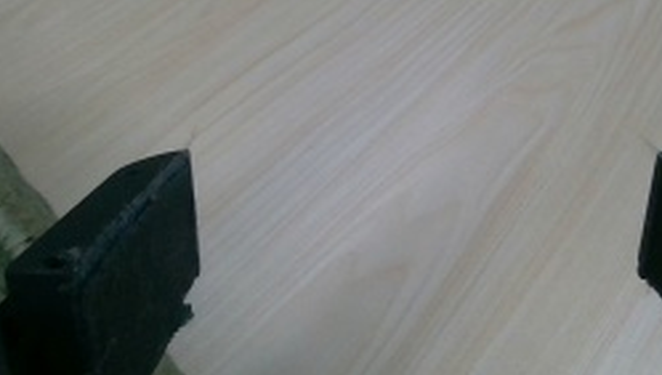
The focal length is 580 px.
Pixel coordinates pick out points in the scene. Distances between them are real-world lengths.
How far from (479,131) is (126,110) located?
0.597 ft

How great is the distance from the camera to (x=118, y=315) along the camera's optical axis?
7.4cm

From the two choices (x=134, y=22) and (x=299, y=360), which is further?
(x=134, y=22)

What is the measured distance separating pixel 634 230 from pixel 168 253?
0.245 metres

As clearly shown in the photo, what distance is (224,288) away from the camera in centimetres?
25.5

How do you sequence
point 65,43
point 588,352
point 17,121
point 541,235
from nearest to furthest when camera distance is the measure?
1. point 588,352
2. point 541,235
3. point 17,121
4. point 65,43

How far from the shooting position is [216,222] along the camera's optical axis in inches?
10.61

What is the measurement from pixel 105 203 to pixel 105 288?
1.4cm

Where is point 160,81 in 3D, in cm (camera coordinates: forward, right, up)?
(31.0, -9.0, 5.7)

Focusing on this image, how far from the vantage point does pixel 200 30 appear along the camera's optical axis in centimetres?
32.9

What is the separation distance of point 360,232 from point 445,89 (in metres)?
0.098

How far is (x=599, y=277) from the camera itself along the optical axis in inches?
10.03

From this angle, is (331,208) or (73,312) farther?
(331,208)

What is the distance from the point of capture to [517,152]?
28.7 centimetres

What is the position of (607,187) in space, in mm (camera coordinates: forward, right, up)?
(277, 137, 0)

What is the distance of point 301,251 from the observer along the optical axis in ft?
0.861

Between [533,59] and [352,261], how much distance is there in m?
0.160

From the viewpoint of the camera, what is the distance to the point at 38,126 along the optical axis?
0.974ft

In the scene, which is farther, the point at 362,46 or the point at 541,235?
the point at 362,46

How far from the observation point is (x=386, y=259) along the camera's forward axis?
26.0 centimetres

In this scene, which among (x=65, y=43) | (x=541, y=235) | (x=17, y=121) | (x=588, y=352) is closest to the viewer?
(x=588, y=352)

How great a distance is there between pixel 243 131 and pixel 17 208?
15.8 centimetres

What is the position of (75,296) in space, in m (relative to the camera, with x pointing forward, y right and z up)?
(0.066, -0.028, -0.012)
